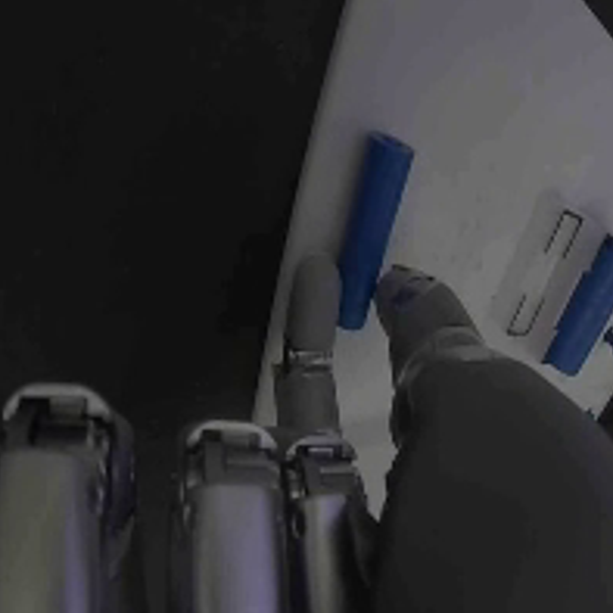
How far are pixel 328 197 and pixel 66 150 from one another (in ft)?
0.250

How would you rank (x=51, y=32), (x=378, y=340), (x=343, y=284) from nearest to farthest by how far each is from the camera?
(x=51, y=32)
(x=343, y=284)
(x=378, y=340)

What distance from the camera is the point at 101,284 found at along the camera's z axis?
11.8 cm

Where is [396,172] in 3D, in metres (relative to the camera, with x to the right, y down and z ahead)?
(0.026, -0.032, 0.119)

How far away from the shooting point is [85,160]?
102 millimetres

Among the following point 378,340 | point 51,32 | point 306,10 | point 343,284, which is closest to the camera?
point 51,32

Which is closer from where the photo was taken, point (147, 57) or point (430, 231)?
point (147, 57)

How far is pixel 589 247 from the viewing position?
180mm

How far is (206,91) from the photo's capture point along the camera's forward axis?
4.22 inches

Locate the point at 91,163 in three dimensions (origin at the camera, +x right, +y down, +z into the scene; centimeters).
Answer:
(-5.7, -3.1, 10.3)

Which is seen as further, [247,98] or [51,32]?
[247,98]

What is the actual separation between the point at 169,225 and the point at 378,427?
0.121 m

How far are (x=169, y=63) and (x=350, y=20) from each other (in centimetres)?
4.9

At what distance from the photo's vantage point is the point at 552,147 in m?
0.160

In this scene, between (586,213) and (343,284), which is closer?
(343,284)

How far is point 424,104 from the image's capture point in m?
0.130

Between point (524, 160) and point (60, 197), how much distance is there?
166mm

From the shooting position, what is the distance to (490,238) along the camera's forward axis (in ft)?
0.556

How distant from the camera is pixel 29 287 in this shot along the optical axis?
0.358ft

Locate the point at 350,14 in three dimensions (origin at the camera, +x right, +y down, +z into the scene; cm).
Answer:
(1.0, -6.6, 10.9)

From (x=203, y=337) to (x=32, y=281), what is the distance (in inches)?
2.22

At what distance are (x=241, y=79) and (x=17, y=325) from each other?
0.280 feet

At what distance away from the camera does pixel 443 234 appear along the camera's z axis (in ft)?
0.521
